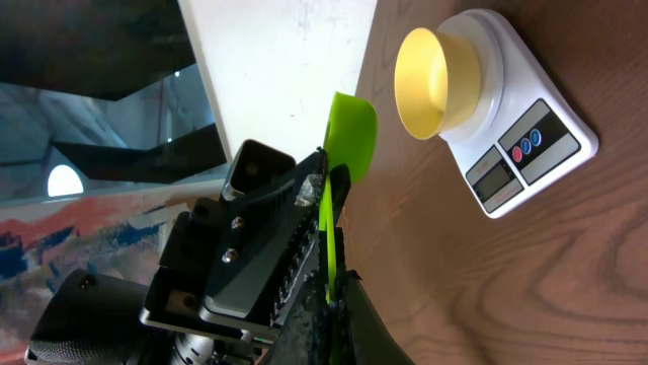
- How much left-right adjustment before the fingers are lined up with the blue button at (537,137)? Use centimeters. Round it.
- 20 centimeters right.
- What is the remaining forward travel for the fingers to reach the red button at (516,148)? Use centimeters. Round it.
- About 23 centimeters.
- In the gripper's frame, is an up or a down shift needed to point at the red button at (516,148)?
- Down.
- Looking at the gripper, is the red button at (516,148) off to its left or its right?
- Right.
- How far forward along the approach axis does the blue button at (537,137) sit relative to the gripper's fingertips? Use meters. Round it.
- About 0.22 meters.
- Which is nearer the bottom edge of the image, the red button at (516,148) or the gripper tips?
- The gripper tips.
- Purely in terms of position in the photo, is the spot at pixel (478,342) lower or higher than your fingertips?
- Lower.
